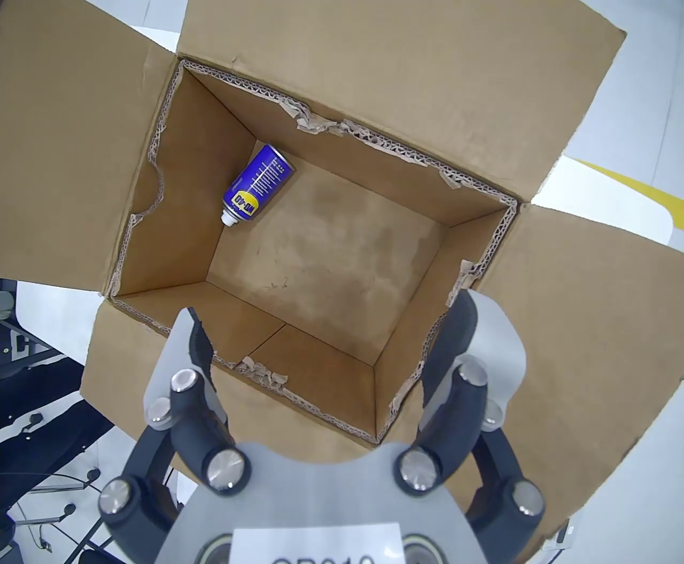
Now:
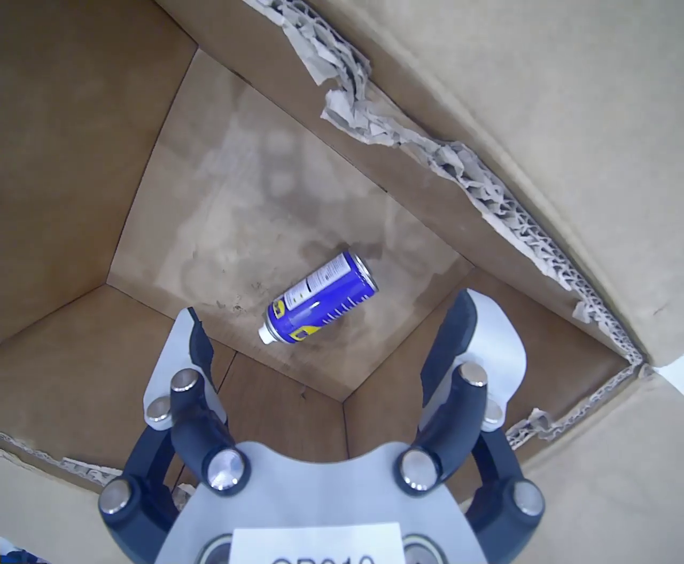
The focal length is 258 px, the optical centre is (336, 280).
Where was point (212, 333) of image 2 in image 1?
[271, 308]
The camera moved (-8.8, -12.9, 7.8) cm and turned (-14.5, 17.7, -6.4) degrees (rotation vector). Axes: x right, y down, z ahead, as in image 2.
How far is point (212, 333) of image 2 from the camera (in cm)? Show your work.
In image 1: (271, 308)
Lens distortion: small
Corrected for the turn = (271, 308) rotated by (14.5, -17.7, 6.4) degrees = (175, 228)
Shift in y = 228 − 333 = -105 px
Pixels from centre = 228 − 280 = -52 px
Depth = (focal length × move down − pixels from centre × move ahead) / shift = (258 × (-12.9) − (-52) × 7.8) / (-105) = (-3328.2 − (-405.6)) / (-105) = -2922.6 / (-105) = 27.8 cm
